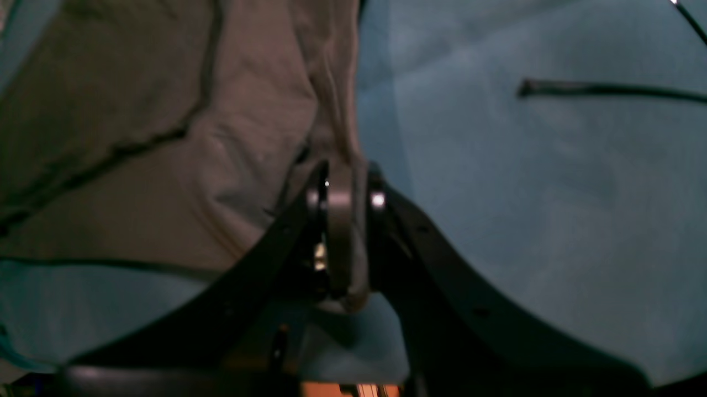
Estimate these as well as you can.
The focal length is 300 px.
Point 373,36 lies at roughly 17.2cm from the camera.
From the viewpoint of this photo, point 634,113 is 12.7cm away.
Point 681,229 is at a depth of 12.0cm.
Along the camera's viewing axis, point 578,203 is 13.4cm out.
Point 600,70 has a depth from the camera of 13.1cm.
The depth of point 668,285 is 12.2cm.
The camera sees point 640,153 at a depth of 12.6cm.
